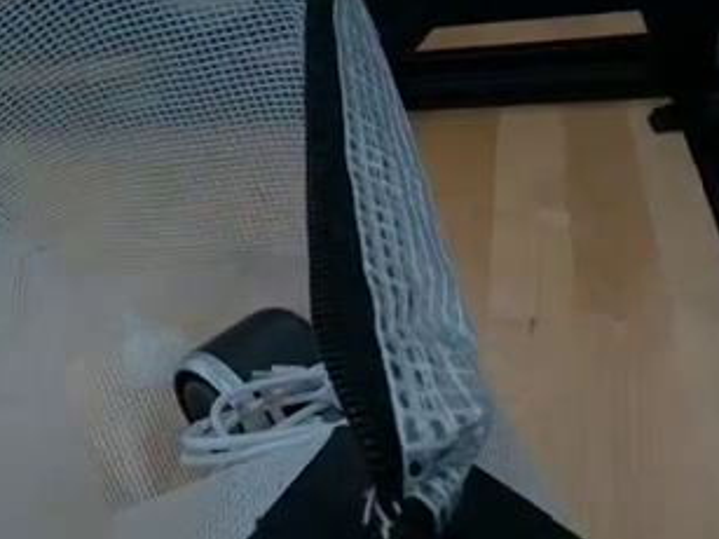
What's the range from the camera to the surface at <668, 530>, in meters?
0.276 meters
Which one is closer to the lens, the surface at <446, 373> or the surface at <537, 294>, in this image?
the surface at <446, 373>
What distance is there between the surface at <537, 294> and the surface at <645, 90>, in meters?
0.255 meters
